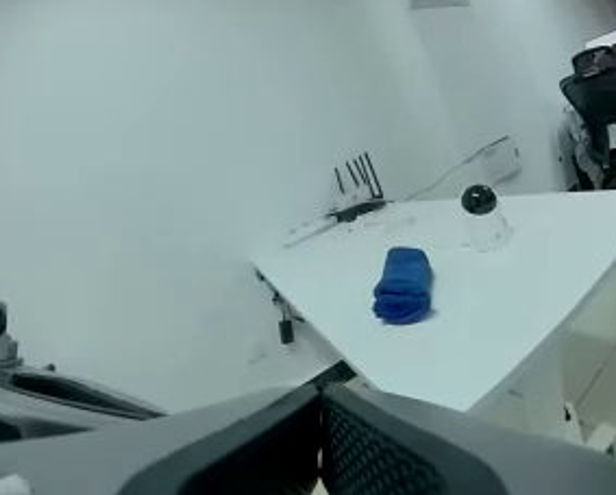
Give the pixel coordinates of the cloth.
403,284

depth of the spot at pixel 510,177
Around 1.60 meters

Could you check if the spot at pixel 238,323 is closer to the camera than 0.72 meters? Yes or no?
No

